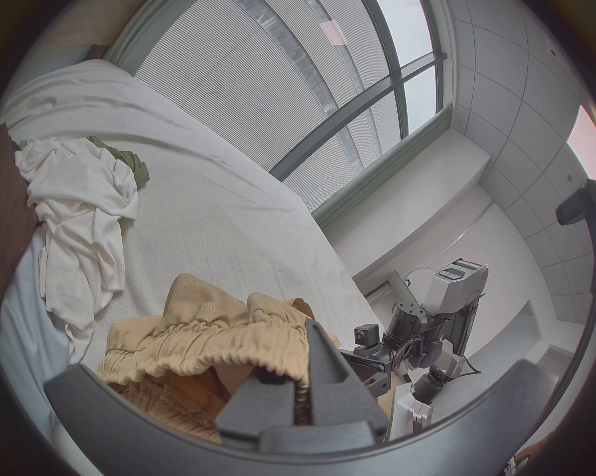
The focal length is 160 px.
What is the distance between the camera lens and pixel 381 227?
1.886 m

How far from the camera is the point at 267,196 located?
0.791 meters

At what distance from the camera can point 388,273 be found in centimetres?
228.5

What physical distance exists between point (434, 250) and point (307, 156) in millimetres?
2325

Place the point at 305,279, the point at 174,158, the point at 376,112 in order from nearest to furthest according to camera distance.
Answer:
the point at 174,158 → the point at 305,279 → the point at 376,112

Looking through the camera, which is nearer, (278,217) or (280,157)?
(278,217)

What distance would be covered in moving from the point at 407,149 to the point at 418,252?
5.003 ft

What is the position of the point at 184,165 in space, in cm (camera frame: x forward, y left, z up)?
(38.0, 32.6, 20.9)

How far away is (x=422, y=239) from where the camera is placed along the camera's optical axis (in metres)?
2.128

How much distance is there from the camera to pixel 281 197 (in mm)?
1030

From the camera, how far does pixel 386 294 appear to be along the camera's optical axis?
2258 millimetres

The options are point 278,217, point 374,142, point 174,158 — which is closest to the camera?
point 174,158

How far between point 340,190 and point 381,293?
67.06 inches

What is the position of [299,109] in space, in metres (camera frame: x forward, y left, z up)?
(1.082, -0.013, 1.034)

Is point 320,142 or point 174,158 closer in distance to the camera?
point 174,158

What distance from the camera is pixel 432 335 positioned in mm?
212

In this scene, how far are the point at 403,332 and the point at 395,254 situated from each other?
249.7cm

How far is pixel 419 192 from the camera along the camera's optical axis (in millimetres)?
1695

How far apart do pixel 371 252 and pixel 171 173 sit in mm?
2036

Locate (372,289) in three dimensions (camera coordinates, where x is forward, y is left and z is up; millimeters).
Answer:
(2306, -1183, -807)

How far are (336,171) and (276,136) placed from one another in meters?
0.770

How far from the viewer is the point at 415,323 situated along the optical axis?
200mm
